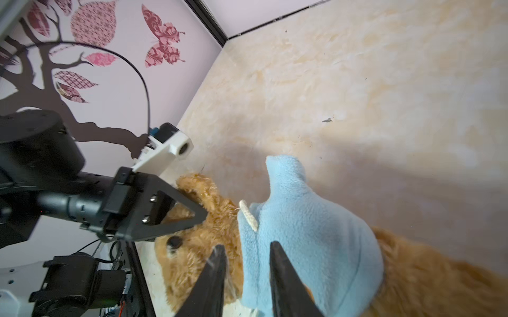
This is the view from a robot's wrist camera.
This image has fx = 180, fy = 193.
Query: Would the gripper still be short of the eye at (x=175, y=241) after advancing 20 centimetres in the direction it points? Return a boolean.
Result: False
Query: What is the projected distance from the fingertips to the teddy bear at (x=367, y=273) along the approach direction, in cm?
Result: 1.2 centimetres.
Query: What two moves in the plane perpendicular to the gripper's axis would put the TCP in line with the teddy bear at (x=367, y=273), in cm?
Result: 8.5 centimetres to the right, then 3.9 centimetres down.
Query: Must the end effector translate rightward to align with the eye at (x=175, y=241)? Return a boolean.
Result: False
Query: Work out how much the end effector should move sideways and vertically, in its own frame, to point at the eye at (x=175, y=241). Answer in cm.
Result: 7.8 centimetres to the left, then 8.9 centimetres down.
